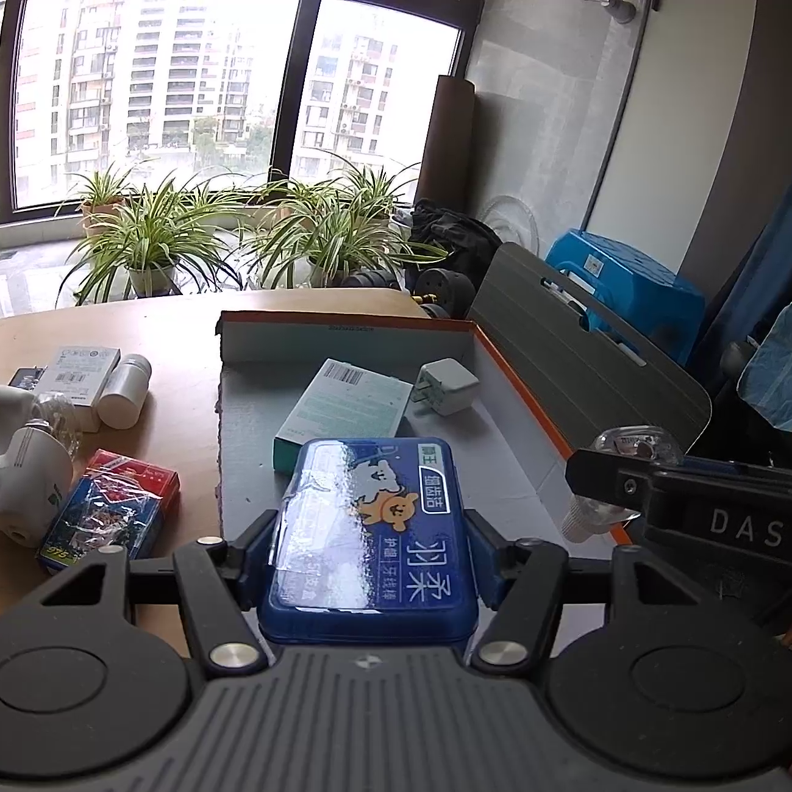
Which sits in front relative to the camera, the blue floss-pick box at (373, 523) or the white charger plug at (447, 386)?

blue floss-pick box

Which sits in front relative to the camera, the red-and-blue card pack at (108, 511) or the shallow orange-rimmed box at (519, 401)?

red-and-blue card pack

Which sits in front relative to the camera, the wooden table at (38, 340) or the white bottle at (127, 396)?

white bottle

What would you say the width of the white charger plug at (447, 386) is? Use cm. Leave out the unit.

5.0

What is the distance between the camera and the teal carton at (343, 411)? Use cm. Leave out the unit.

29.7

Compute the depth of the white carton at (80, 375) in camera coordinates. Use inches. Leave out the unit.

11.2

